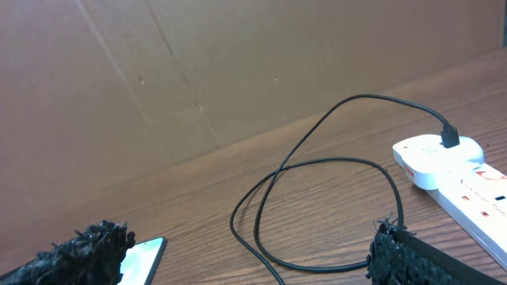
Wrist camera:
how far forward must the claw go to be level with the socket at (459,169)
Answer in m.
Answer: Estimated 0.154 metres.
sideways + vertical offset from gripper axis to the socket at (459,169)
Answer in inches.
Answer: Go 8.3 inches to the right and 2.5 inches down.
